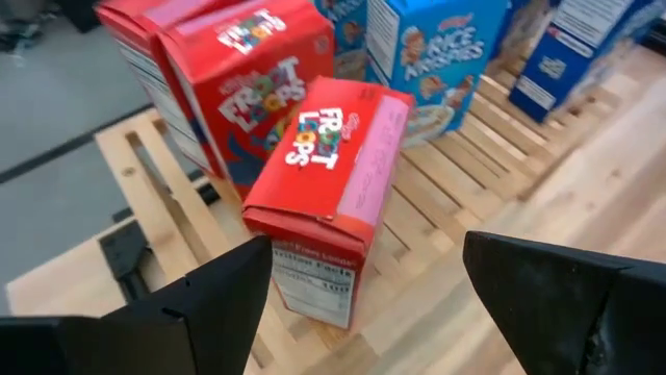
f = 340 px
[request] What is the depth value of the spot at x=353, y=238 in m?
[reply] 0.106
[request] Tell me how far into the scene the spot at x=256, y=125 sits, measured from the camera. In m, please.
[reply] 0.176
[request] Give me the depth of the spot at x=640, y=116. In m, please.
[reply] 0.553
